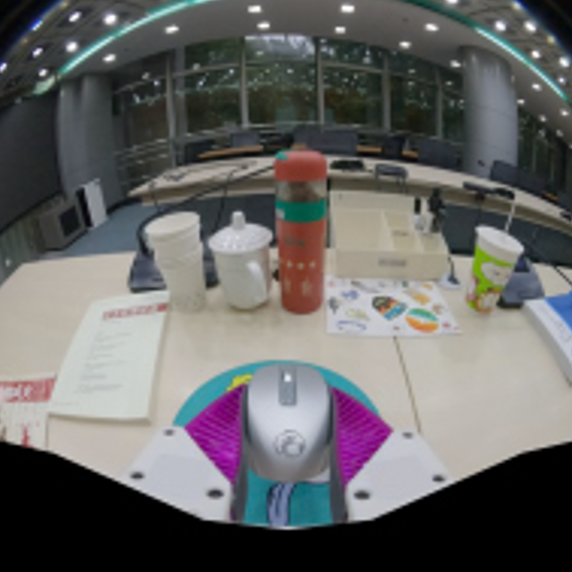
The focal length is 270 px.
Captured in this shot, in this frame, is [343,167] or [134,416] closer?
[134,416]

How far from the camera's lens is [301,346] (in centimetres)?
33.7

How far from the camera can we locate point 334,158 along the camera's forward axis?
1.900 metres

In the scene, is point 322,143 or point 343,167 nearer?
point 343,167

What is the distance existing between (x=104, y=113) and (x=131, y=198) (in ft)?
6.389

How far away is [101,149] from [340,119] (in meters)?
4.478

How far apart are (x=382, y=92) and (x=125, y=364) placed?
569.4 cm

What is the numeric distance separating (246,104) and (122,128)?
99.92 inches

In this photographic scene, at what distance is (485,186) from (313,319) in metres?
1.914

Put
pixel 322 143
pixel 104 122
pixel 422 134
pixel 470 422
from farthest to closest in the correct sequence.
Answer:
pixel 422 134 → pixel 104 122 → pixel 322 143 → pixel 470 422

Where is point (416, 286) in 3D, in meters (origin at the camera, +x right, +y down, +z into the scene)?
(0.234, -0.001, 0.438)

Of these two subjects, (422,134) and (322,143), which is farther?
(422,134)

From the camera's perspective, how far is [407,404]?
25.2 cm

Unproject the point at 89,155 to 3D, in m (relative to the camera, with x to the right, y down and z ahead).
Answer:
(-3.330, -2.216, 3.077)

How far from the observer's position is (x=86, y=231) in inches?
127.99

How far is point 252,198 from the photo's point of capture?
5.343 feet

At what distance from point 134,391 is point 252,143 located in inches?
165.60

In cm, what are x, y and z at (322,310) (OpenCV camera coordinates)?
(5.5, 3.6, 39.7)

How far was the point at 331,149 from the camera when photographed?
2.150 metres

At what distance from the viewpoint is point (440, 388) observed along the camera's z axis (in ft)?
0.855

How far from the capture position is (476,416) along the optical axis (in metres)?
0.217

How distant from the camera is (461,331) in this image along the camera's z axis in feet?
1.103

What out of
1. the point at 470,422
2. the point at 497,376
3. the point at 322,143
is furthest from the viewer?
the point at 322,143
